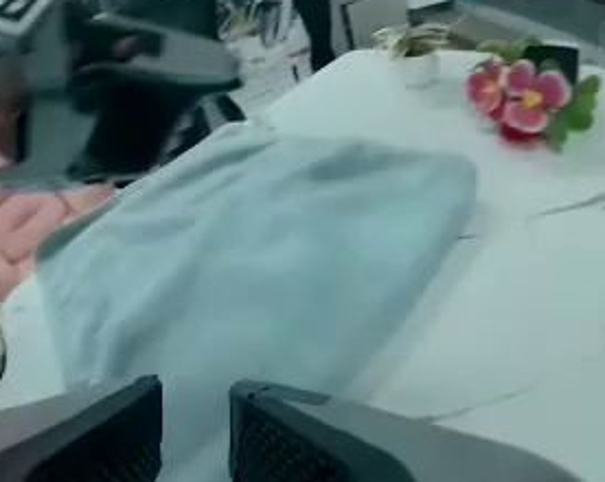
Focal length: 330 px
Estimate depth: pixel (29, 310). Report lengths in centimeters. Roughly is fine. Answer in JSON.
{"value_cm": 27}
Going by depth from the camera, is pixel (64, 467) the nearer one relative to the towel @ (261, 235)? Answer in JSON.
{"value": true}
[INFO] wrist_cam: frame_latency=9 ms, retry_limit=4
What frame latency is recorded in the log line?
9 ms
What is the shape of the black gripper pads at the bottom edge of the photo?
The gripper pads are angular and blocky, with flat faces and fairly sharp corners.
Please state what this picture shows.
The picture shows a robot gripper above a light blue-green cloth spread on a white table, with pink artificial-looking flowers near the far side.
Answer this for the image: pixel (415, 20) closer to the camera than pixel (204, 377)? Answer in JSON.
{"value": false}
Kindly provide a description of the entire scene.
A pale blue-green cloth lies somewhat wrinkled on a white table with thin dark vein-like lines, and two dark gripper jaws reach in from the bottom edge. Pink flowers with green leaves and a small potted plant stand toward the far side of the table. A blurred piece of dark and grey machinery appears at the upper left, with a cluttered background beyond the table.
